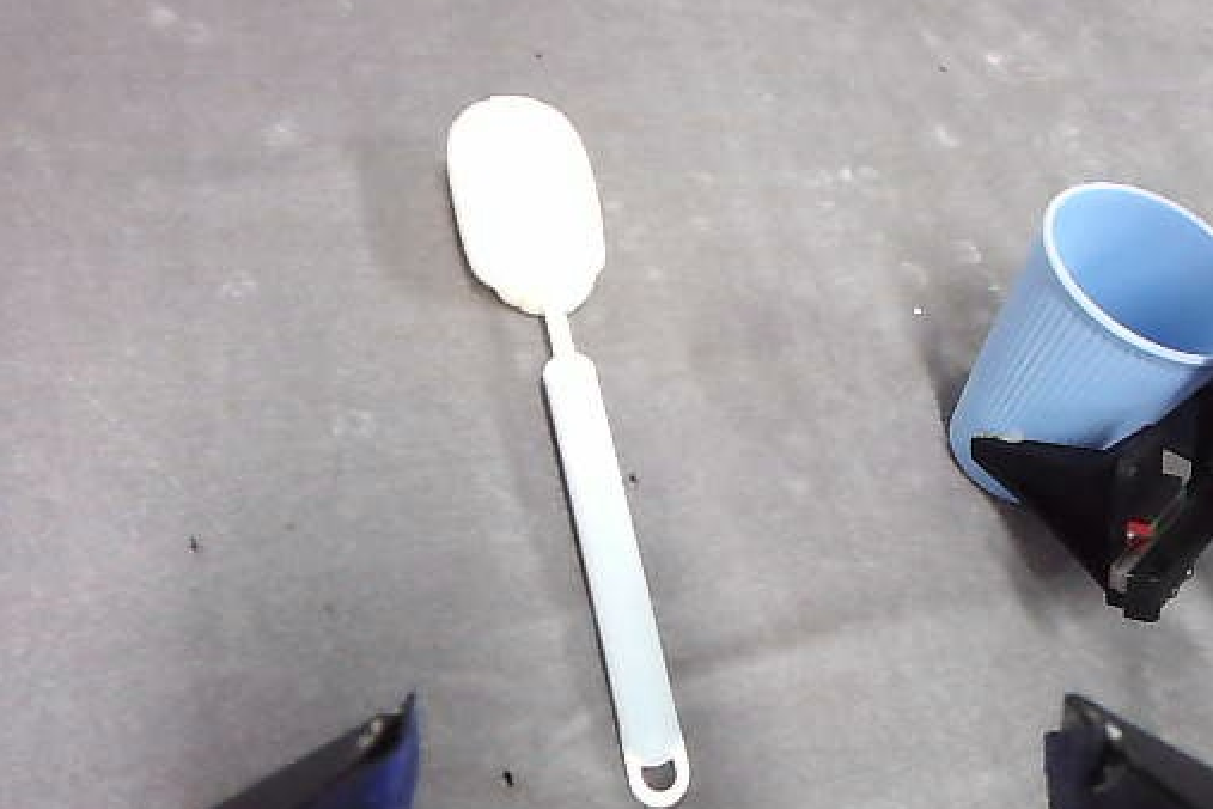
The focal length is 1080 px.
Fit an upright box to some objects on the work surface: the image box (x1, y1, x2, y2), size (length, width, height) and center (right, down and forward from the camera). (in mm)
1. white spatula: [447, 96, 689, 809], [265, 51, 51], [-7, 4, 387] mm

